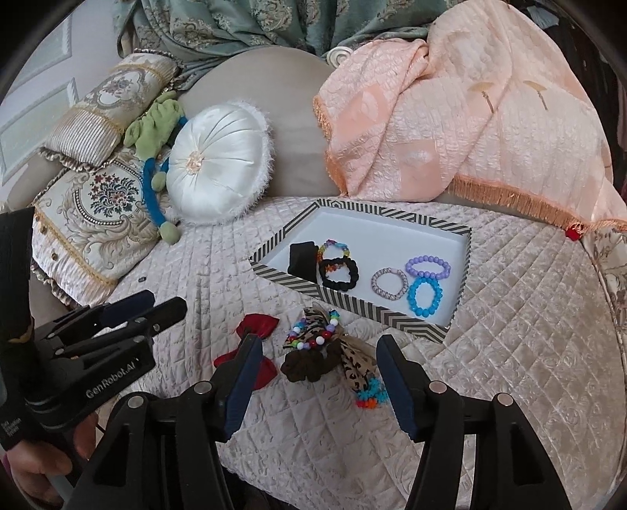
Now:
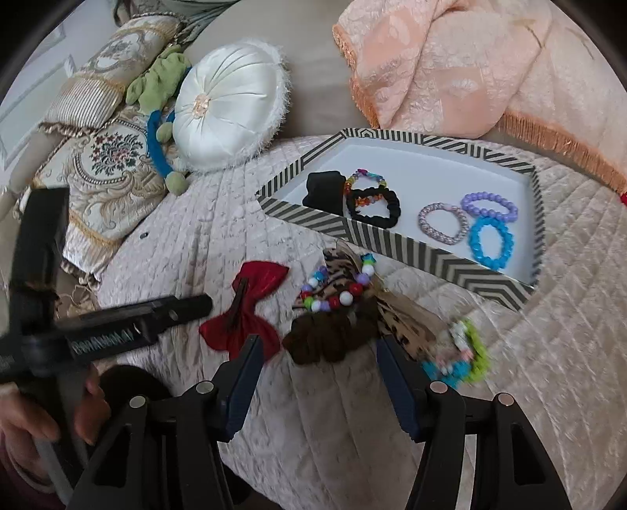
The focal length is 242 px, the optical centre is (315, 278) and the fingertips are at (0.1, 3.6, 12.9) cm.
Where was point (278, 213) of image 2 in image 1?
[267, 275]
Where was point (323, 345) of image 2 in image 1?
[307, 370]
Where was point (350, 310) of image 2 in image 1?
[323, 348]
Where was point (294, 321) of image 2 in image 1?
[286, 355]
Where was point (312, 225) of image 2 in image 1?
[294, 287]
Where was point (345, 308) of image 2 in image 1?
[319, 346]
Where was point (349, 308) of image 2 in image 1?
[322, 347]
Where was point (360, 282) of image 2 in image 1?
[329, 330]
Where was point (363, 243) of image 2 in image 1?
[331, 301]
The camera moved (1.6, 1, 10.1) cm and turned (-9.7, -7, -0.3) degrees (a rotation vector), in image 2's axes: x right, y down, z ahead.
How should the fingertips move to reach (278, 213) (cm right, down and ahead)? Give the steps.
Match in image 1: (267, 275)
Lens distortion: too large to triangulate
Estimated depth ≈ 29.8 cm
Right of the camera ≈ -4.7 cm
Down from the camera ≈ -8.3 cm
Offset = (right, down, depth) − fingertips = (-4.7, -8.3, 29.8) − (0.1, 3.6, 12.9) = (-4.8, -11.9, 16.9) cm
Between the fingers? no
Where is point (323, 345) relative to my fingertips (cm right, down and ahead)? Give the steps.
Match in image 1: (307, 370)
Lens distortion: too large to triangulate
Estimated depth ≈ 15.4 cm
Right of the camera = (x − centre x) × depth ÷ focal length = (323 − 315) × 15.4 ÷ 242 = 0.5 cm
Down from the camera = (y − centre y) × depth ÷ focal length = (345 − 278) × 15.4 ÷ 242 = 4.3 cm
Offset = (right, down, depth) − fingertips = (0.5, 4.3, 15.4) − (0.1, 3.6, 12.9) = (0.4, 0.7, 2.5) cm
Between the fingers? no
